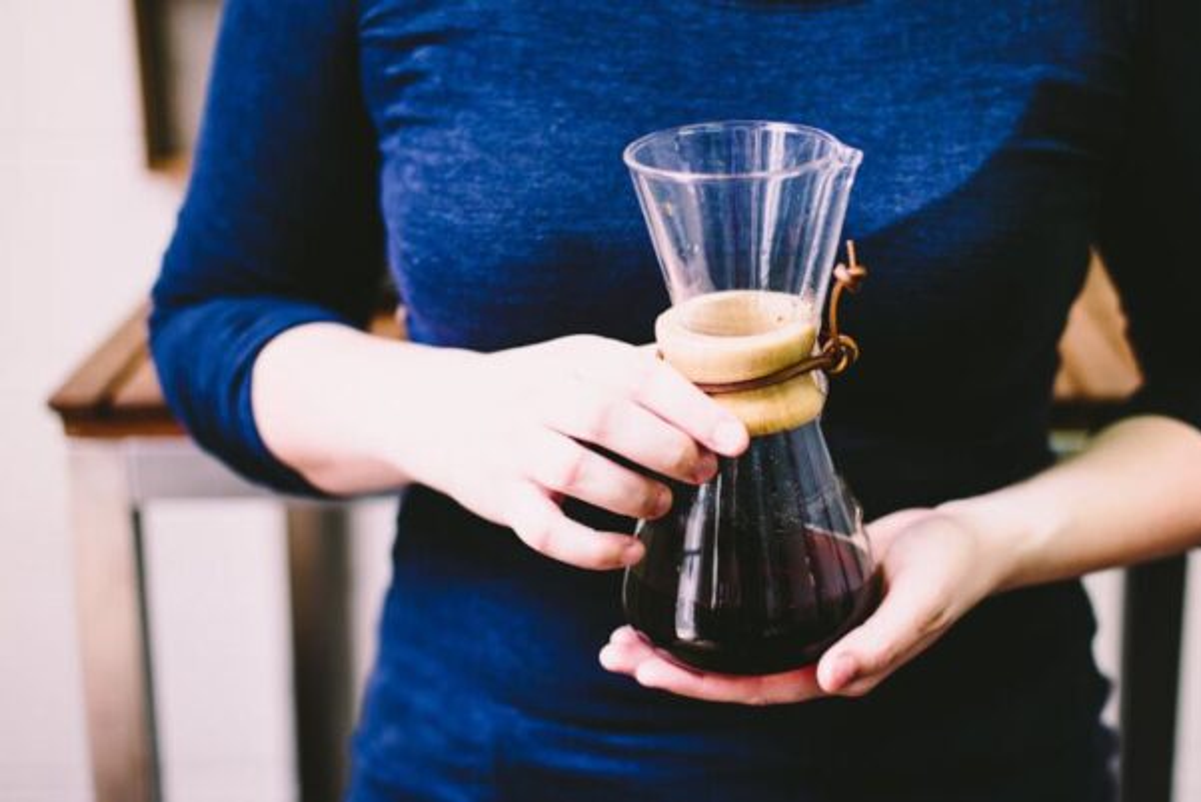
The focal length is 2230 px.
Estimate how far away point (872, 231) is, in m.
0.984
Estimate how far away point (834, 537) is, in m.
0.889
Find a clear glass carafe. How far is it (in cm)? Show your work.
Pixel: (736, 331)
Edge pixels: (744, 123), (756, 671)
Apparent span = sqrt((756 - 744)**2 + (671 - 123)**2) = 548 px
Actual span ~ 21.5 cm
Distance = focal length * actual span / apparent span = 2230 * 21.5 / 548 = 87.5 cm
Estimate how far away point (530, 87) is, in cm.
98.8
